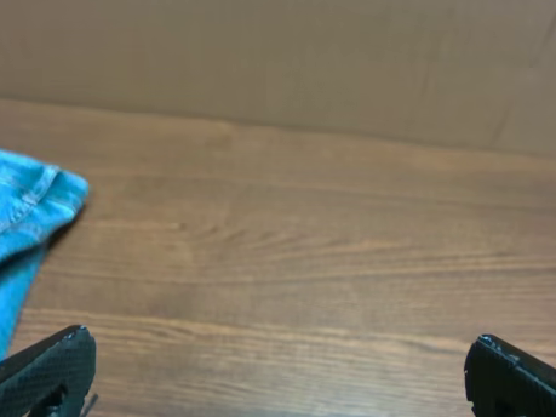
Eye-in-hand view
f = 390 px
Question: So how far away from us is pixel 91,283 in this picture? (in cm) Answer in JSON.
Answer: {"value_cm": 34.8}

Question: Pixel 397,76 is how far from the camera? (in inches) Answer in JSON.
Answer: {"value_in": 22.7}

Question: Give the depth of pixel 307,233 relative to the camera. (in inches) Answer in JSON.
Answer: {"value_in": 17.0}

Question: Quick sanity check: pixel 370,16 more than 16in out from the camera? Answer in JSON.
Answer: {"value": true}

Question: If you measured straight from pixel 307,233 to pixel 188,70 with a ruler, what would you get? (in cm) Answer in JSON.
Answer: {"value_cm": 32.1}

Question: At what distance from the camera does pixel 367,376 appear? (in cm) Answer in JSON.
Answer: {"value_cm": 30.5}

